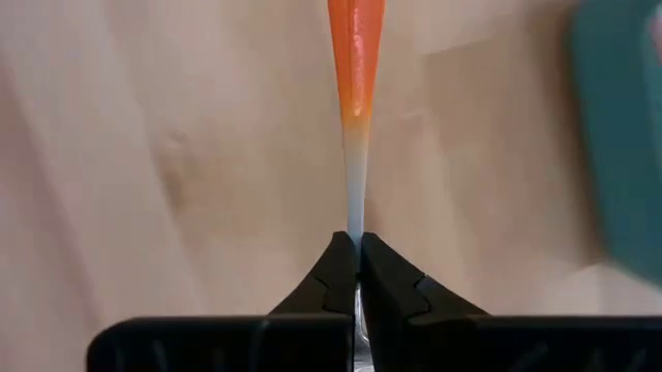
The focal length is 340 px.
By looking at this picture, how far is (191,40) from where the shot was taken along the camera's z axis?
0.144 metres

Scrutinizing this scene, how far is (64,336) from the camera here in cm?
14.4

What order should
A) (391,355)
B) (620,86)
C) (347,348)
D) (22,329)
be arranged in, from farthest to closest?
(620,86), (22,329), (391,355), (347,348)

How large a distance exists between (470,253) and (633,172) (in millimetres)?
97

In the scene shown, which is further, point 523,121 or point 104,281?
point 523,121

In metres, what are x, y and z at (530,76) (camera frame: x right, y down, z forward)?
(0.110, -0.060, 0.181)

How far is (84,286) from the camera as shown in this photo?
14.4 centimetres

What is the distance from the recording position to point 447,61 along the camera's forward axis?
6.70 inches

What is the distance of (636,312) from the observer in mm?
214

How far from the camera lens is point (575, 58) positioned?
0.187 m

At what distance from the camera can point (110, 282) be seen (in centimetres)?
14.6

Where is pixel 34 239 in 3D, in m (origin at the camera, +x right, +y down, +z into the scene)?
(-0.122, 0.022, 0.138)

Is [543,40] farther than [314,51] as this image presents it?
Yes

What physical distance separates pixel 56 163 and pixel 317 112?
11.2cm

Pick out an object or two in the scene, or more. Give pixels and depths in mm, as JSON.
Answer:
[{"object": "orange fork", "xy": [355, 71], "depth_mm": 94}]

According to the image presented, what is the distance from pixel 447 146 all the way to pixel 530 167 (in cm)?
5.3

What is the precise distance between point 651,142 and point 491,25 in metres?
0.096

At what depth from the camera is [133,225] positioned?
146mm
